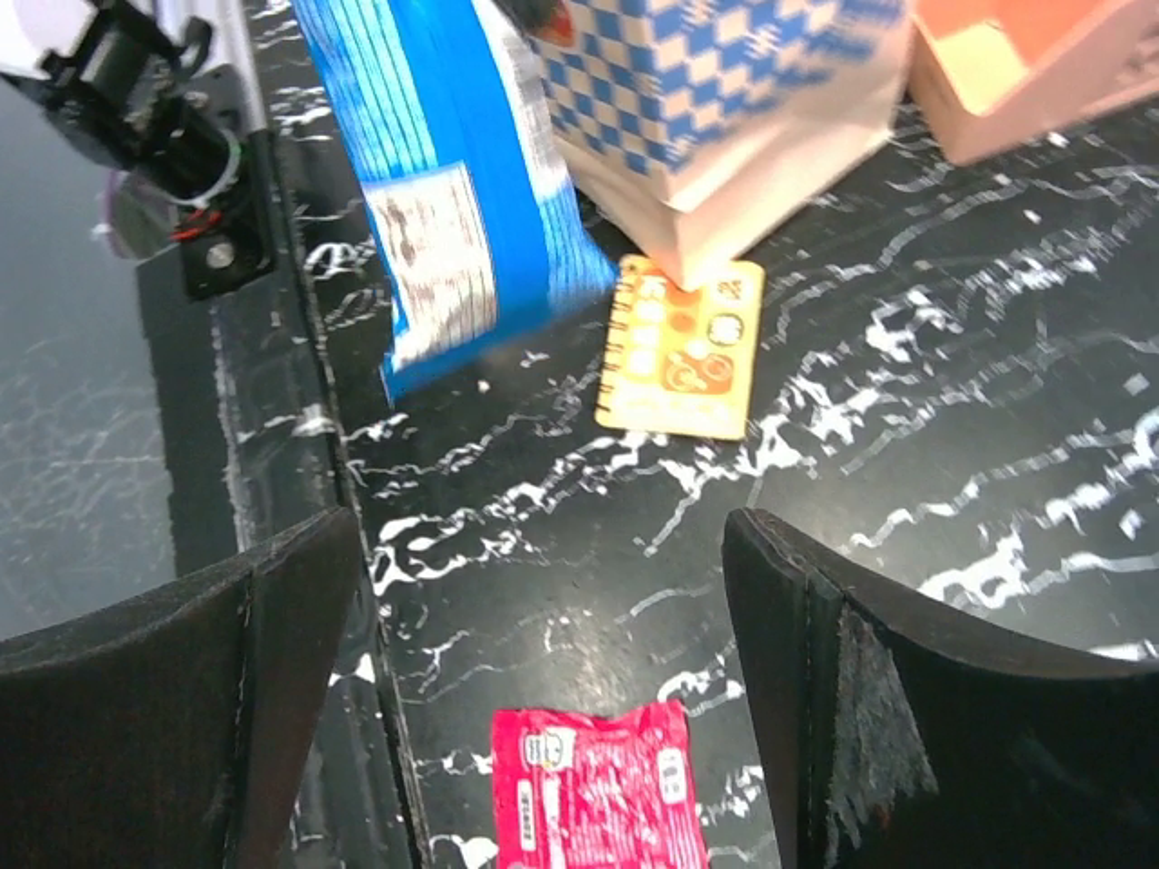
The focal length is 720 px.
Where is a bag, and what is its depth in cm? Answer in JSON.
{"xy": [707, 116], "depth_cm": 28.5}
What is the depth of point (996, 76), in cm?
39.8
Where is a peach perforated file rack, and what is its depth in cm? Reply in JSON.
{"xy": [1040, 89], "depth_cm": 34.9}
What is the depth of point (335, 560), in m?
0.133
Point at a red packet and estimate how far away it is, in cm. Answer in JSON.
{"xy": [593, 792], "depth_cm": 34.7}
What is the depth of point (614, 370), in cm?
39.8
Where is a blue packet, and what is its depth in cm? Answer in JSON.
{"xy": [431, 82], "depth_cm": 12.6}
